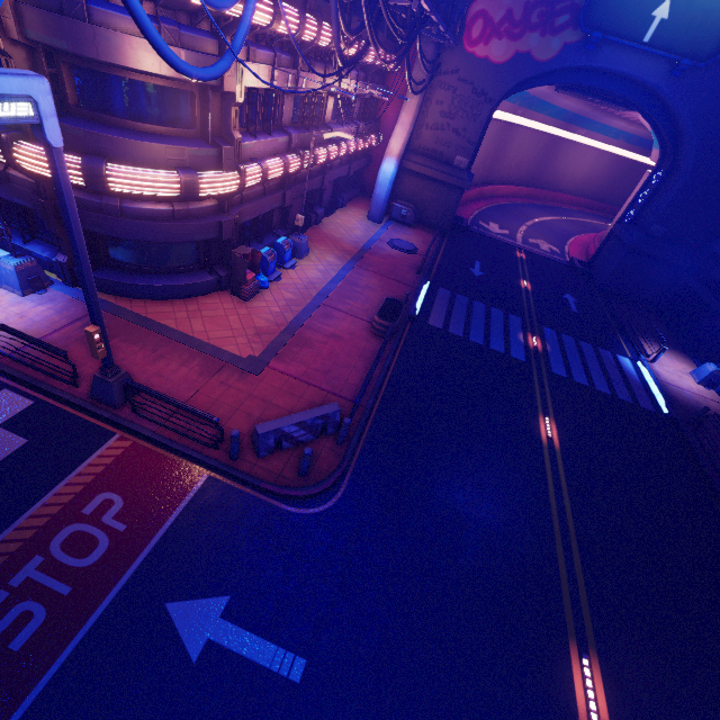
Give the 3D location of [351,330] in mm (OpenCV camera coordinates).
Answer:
(-358, -1266, 15289)

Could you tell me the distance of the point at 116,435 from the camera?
30.7 ft

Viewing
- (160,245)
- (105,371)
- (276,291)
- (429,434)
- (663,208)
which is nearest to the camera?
(105,371)

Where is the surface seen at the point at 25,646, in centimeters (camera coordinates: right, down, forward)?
(-570, 488, 613)

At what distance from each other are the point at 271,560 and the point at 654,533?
1172cm

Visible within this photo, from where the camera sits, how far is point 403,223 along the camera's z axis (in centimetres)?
2769

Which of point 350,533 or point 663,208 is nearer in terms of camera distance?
point 350,533

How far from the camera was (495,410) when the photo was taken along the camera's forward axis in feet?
45.8

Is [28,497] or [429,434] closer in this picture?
[28,497]

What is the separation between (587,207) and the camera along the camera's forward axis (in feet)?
186

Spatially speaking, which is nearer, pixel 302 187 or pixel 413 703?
pixel 413 703

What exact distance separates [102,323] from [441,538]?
32.8ft

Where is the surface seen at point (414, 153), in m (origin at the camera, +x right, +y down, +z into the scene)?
(4.04, -15.29, 26.67)

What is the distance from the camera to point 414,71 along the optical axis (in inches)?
897

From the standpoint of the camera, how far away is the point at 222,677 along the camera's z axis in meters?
6.44

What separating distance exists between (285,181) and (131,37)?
870 centimetres

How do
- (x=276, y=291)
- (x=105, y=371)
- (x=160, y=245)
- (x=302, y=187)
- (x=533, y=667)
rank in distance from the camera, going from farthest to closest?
(x=302, y=187) → (x=276, y=291) → (x=160, y=245) → (x=105, y=371) → (x=533, y=667)

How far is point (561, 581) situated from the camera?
9383 mm

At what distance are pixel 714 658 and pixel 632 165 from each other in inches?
2606

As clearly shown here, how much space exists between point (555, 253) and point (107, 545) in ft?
121

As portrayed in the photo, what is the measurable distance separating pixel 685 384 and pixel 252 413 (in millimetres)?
22252

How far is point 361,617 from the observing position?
7.67 m

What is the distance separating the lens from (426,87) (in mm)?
23125
